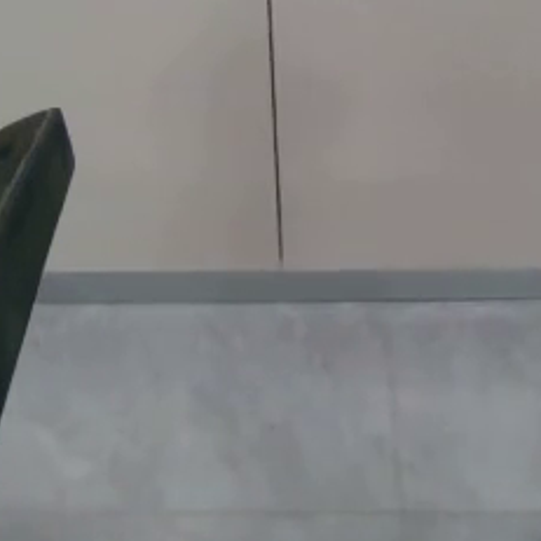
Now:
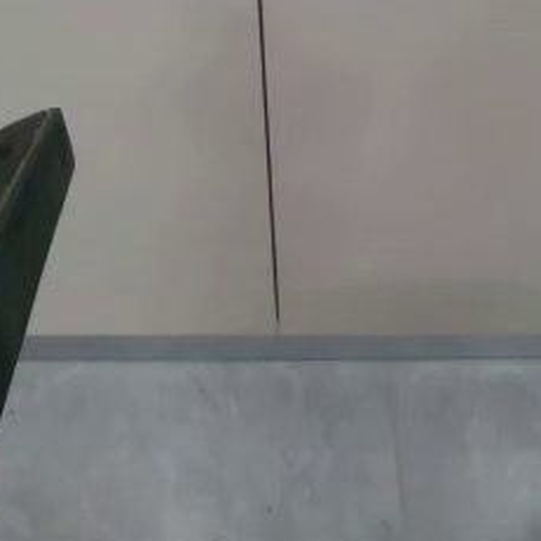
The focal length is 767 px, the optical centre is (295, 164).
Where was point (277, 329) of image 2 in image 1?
[280, 265]
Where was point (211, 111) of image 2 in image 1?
[223, 55]
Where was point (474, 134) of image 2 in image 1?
[456, 77]
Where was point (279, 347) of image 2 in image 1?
[282, 289]
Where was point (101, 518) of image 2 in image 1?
[120, 437]
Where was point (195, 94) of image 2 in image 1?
[209, 39]
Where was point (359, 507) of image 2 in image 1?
[355, 426]
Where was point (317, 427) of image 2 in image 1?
[316, 359]
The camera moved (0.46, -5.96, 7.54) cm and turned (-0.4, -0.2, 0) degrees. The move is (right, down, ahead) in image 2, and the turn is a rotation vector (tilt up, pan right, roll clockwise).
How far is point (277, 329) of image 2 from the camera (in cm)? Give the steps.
Same point in image 1: (280, 265)
Lens distortion: small
Corrected for the turn = (280, 265) rotated by (0.4, 0.2, 0) degrees = (283, 260)
Parallax in y = 260 - 329 = -69 px
Pixels from centre = 260 - 164 = 96 px
Depth = (focal length * move down - pixels from centre * move ahead) / parallax = (767 * (-5.96) - 96 * 7.54) / (-69) = (-4571.32 - 723.84) / (-69) = -5295.16 / (-69) = 76.7 cm
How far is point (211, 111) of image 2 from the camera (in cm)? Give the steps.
Same point in image 1: (223, 55)
Lens distortion: small
Corrected for the turn = (223, 55) rotated by (0.4, 0.2, 0) degrees = (226, 50)
Parallax in y = 50 - 111 = -61 px
Pixels from centre = 50 - 164 = -114 px
Depth = (focal length * move down - pixels from centre * move ahead) / parallax = (767 * (-5.96) - (-114) * 7.54) / (-61) = (-4571.32 - (-859.56)) / (-61) = -3711.76 / (-61) = 60.8 cm
